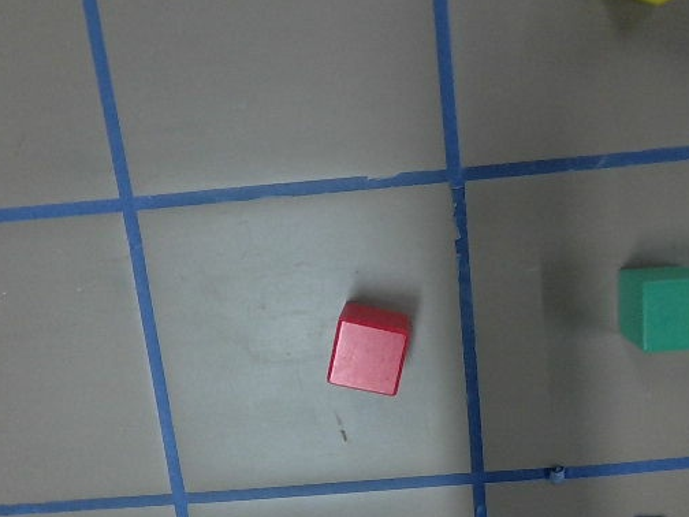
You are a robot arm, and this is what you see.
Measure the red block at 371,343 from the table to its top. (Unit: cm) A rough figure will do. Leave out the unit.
5
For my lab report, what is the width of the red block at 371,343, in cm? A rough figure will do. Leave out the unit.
5
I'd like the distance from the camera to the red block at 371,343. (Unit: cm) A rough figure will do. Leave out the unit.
43
